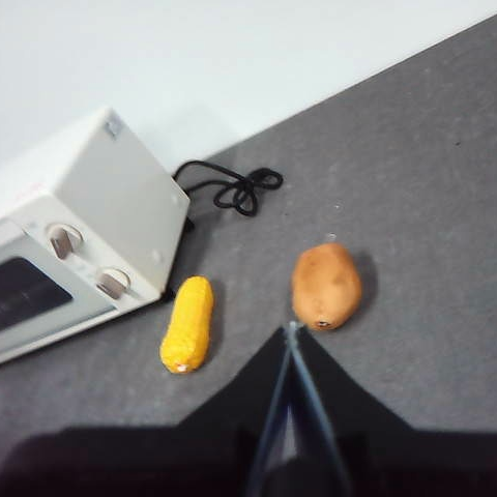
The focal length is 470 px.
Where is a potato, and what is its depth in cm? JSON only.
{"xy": [326, 286], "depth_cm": 40.7}
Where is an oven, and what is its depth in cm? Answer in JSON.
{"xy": [69, 238], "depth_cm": 49.8}
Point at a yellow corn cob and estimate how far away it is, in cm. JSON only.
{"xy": [187, 323], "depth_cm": 48.8}
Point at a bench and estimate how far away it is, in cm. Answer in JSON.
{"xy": [473, 208], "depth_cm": 45.4}
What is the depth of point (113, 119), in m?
0.60
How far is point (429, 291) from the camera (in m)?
0.41
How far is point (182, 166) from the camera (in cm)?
69.4
